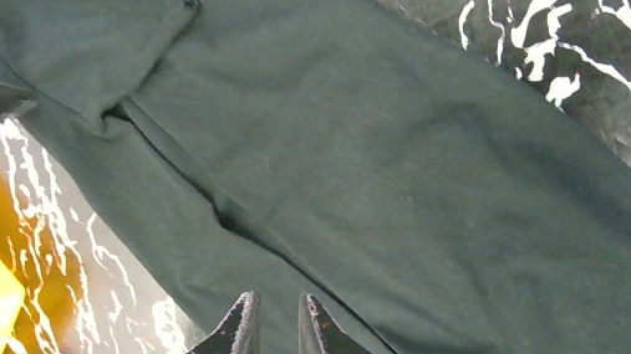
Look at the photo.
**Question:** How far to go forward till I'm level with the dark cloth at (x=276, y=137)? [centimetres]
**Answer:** around 17.6 centimetres

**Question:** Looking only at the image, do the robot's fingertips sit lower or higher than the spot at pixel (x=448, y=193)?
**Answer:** lower

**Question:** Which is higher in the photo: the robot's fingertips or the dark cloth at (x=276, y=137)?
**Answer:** the dark cloth at (x=276, y=137)

